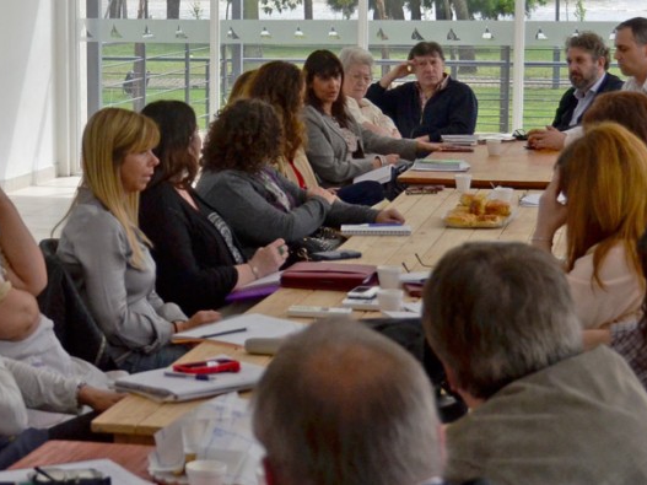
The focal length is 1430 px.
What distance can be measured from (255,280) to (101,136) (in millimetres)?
955

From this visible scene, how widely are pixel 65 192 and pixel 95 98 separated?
1.33 meters

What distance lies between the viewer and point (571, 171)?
12.4 feet

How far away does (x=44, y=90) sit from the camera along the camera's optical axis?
12235 millimetres

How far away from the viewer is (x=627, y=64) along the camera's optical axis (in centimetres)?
908

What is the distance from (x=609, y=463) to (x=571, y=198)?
167 cm

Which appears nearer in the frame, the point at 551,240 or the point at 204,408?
the point at 204,408

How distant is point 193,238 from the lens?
16.9 ft

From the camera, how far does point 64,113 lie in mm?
12581

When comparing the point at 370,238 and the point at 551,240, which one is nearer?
the point at 551,240

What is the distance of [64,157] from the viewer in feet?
41.5

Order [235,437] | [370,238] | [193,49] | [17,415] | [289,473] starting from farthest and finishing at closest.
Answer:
[193,49] → [370,238] → [17,415] → [235,437] → [289,473]

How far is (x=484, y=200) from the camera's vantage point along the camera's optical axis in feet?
19.8

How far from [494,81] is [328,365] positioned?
1090 cm

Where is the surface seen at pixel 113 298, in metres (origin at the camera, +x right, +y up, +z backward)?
(-0.66, -0.18, -4.49)

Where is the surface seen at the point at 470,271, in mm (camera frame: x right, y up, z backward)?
(234, -47, -2276)

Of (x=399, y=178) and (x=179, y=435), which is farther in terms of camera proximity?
(x=399, y=178)

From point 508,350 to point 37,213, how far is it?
8860mm

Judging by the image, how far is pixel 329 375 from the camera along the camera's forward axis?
5.16ft

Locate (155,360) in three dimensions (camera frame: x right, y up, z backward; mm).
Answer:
(-540, -379, -4585)

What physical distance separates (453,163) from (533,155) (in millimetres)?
852

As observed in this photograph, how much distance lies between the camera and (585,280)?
12.2 feet

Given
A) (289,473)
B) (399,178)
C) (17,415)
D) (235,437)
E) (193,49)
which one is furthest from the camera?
(193,49)
